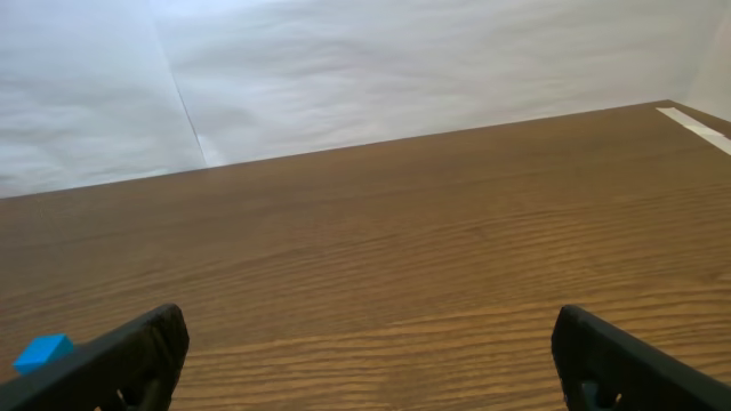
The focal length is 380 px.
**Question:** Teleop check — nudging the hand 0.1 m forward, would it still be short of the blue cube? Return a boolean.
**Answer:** True

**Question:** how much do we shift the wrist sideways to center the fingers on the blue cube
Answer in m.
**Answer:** 0.261 m to the left

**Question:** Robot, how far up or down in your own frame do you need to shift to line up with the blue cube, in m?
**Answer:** 0.170 m down

